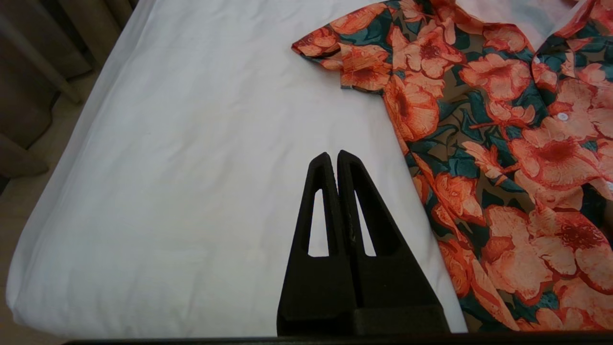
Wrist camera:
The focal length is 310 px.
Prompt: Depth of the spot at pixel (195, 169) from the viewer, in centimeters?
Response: That's 37.8 centimeters.

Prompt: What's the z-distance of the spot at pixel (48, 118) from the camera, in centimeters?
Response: I'd estimate 101.2 centimeters.

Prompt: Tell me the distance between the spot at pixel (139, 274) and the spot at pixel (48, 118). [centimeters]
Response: Estimated: 100.7 centimeters.

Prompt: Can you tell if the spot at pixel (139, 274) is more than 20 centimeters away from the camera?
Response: Yes.

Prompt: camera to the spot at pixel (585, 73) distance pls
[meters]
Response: Around 0.457 meters.

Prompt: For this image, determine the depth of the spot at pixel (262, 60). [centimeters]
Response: The depth is 46.8 centimeters.

